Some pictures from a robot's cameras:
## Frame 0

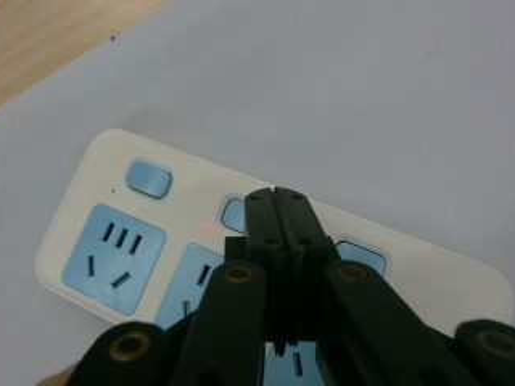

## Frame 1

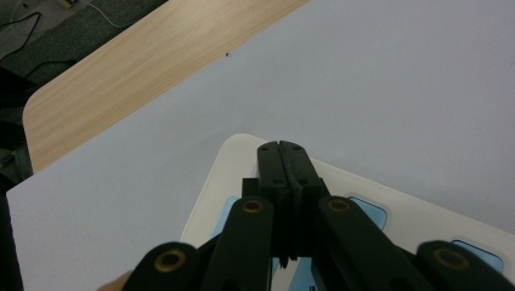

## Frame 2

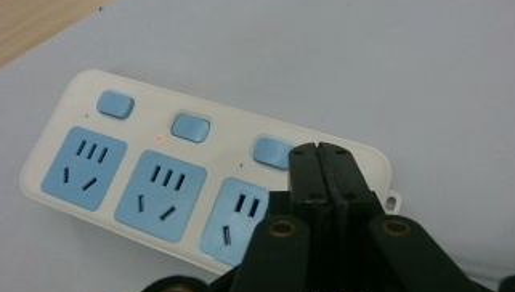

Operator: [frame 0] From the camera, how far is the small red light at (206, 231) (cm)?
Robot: 13.0 cm from the camera.
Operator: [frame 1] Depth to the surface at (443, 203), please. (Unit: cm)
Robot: I'd estimate 13.2 cm.
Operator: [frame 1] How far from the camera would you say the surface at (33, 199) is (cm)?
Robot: About 19.4 cm from the camera.
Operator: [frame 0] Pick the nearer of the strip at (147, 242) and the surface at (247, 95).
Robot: The strip at (147, 242), by the look of it.
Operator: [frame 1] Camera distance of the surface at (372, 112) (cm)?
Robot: Roughly 15.0 cm from the viewpoint.
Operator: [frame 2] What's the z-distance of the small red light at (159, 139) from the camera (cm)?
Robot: It's about 16.7 cm away.
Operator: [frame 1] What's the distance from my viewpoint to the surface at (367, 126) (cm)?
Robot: I'd estimate 14.9 cm.
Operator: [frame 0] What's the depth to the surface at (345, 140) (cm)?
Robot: About 16.2 cm from the camera.
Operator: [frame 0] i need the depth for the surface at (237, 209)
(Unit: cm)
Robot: The camera is 13.0 cm from the surface at (237, 209).
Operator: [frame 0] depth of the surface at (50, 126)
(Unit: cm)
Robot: I'd say 18.2 cm.
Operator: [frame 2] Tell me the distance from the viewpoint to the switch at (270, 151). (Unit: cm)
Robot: 15.2 cm.
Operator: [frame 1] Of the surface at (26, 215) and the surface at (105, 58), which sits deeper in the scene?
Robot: I think the surface at (105, 58).
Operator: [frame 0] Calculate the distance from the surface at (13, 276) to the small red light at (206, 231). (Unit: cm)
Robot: Roughly 11.1 cm in a straight line.
